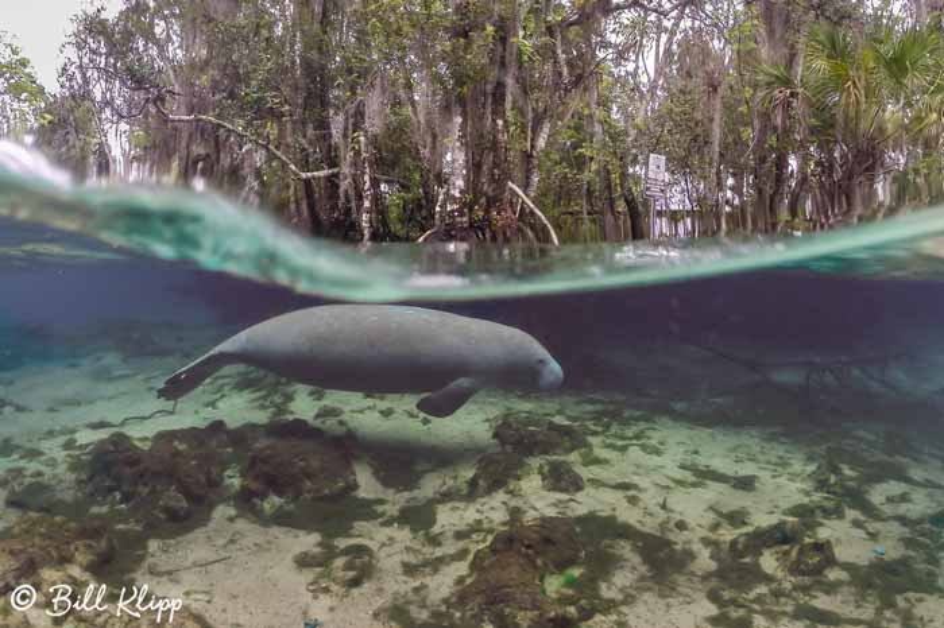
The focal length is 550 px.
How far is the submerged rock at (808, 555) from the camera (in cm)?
381.1
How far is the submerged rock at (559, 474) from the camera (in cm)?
451.6
